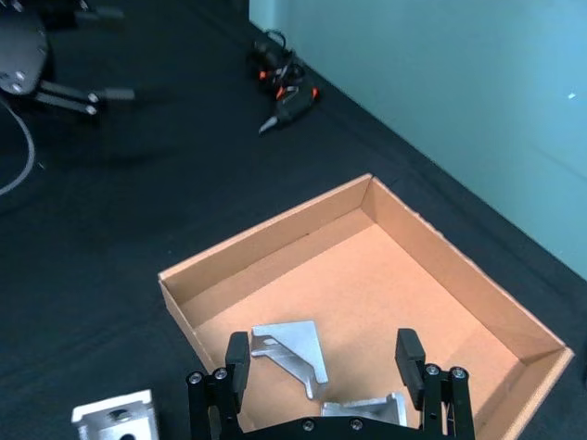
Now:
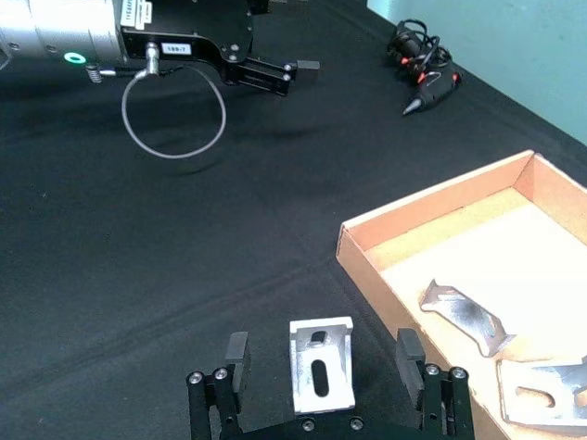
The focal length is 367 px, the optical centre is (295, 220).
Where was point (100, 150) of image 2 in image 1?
out of view
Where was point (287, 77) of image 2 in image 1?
[91, 109]
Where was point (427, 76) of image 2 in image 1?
[285, 91]
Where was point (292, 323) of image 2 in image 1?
[76, 410]
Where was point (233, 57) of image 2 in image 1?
[17, 88]
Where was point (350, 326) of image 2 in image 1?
[147, 401]
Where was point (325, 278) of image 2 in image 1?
[150, 331]
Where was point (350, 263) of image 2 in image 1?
[174, 314]
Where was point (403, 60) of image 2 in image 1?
[261, 74]
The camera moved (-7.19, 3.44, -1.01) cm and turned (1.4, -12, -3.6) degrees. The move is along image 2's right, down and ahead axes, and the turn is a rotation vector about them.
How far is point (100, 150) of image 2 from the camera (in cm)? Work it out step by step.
Match in image 1: out of view, so can't triangulate
Depth: about 35.3 cm
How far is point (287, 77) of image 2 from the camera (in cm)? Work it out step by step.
Match in image 1: (91, 109)
Lens distortion: small
Without the rotation = (91, 109) rotated by (-1.4, 12, 3.6) degrees = (189, 118)
Shift in x = 189 - 287 = -98 px
Pixels from centre = 189 - 295 = -106 px
Depth = (focal length * move right - pixels from centre * move ahead) / shift = (367 * (-7.19) - (-106) * (-1.01)) / (-98) = (-2638.73 - 107.06) / (-98) = -2745.79 / (-98) = 28.0 cm
